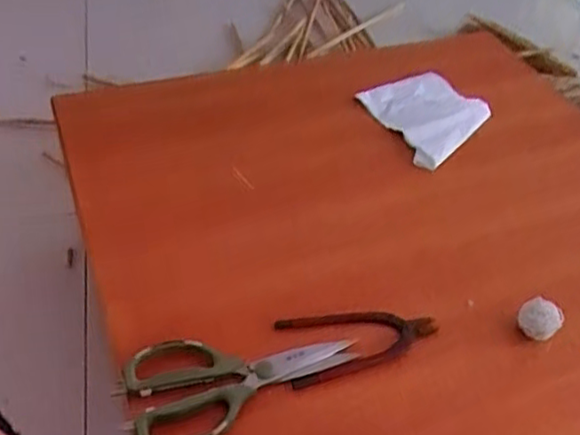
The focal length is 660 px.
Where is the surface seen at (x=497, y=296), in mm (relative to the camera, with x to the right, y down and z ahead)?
(207, 79, 655)

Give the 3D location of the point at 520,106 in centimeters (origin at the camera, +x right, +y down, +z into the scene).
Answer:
(30.9, -14.9, 88.2)

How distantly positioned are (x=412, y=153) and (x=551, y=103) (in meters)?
0.236

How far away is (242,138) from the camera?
74.5 cm

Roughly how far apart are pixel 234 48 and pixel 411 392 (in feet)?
3.044

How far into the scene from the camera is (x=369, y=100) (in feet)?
2.839

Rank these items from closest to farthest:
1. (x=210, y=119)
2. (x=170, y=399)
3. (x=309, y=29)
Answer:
(x=170, y=399) → (x=210, y=119) → (x=309, y=29)

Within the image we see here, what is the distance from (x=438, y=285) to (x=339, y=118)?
0.263 m

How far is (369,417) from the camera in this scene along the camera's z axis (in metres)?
0.549

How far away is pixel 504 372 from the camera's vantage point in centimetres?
59.8

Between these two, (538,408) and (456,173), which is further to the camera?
(456,173)

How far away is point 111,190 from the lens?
80.1 cm

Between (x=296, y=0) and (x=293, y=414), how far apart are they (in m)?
1.265

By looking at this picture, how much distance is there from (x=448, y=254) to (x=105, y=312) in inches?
13.98

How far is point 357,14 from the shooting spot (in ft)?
5.809

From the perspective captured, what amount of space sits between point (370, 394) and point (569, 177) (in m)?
0.399

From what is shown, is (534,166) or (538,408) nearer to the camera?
(538,408)

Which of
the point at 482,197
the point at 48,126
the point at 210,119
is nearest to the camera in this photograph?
the point at 482,197

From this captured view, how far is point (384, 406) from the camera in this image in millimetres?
559

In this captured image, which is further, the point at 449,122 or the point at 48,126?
the point at 48,126

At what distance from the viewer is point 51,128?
1025 mm

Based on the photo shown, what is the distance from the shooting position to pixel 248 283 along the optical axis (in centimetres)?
62.1

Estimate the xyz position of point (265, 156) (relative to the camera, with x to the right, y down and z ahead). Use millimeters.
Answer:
(-29, -72, 776)
